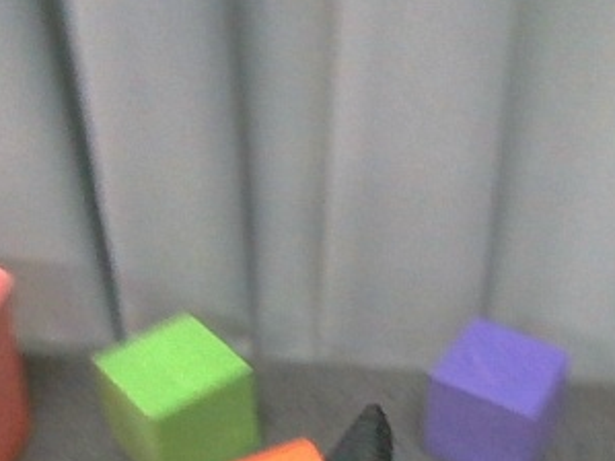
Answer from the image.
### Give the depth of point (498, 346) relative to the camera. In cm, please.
45.0

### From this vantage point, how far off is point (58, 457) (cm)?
47.2

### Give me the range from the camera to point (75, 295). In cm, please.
53.8

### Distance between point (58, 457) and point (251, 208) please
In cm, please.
17.9

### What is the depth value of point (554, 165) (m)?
0.450

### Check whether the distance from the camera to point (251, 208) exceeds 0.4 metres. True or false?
True.

